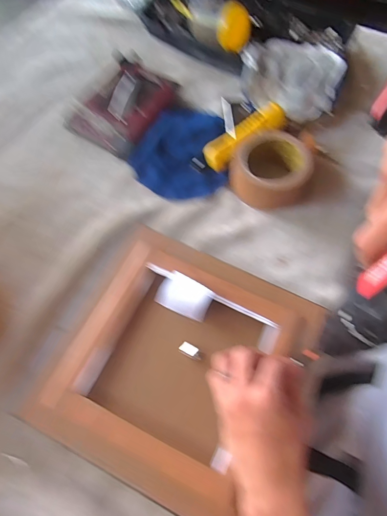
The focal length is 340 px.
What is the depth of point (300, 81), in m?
0.511
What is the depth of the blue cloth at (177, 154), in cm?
51.2
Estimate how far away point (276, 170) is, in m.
0.439
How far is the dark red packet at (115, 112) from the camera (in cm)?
53.9
